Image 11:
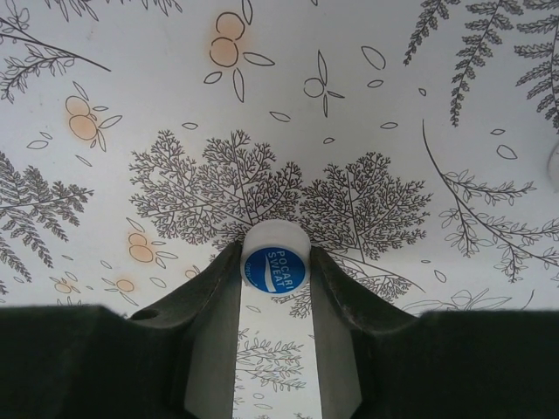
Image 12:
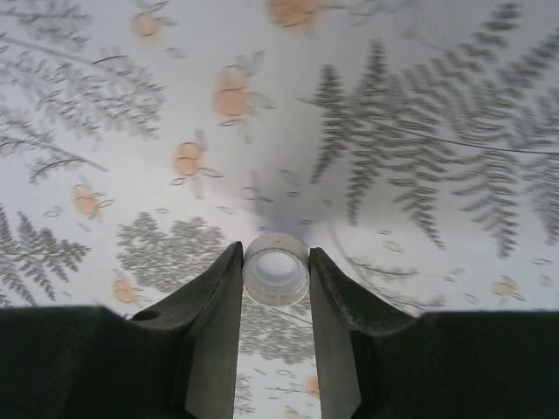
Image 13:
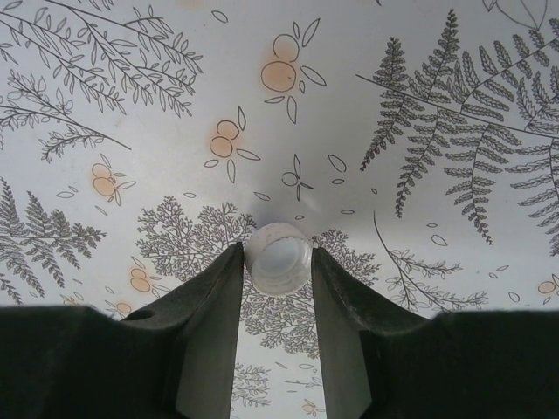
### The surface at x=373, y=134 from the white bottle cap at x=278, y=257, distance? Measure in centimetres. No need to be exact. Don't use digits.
six centimetres

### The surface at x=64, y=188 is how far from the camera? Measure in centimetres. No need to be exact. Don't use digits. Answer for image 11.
fourteen centimetres

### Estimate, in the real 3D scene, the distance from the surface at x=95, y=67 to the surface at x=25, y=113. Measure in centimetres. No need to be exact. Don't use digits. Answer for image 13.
four centimetres

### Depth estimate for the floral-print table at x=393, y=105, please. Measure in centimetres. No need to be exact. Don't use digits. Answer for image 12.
thirteen centimetres

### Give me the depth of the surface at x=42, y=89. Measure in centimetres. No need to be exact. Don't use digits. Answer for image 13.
fourteen centimetres

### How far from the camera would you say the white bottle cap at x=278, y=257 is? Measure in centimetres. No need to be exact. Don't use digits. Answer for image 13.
fifteen centimetres

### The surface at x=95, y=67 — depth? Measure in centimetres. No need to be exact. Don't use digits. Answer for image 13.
thirteen centimetres

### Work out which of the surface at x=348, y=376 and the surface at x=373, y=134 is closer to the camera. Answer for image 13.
the surface at x=348, y=376

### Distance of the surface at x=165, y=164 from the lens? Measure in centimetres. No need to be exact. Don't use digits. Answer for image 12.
sixteen centimetres

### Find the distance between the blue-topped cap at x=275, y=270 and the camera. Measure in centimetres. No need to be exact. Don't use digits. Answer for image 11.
fourteen centimetres

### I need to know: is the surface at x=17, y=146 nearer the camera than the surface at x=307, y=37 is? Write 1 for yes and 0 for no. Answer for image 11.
0

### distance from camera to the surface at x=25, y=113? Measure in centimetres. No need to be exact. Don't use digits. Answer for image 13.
fourteen centimetres

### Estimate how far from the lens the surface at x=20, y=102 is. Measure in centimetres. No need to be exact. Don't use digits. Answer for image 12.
fifteen centimetres

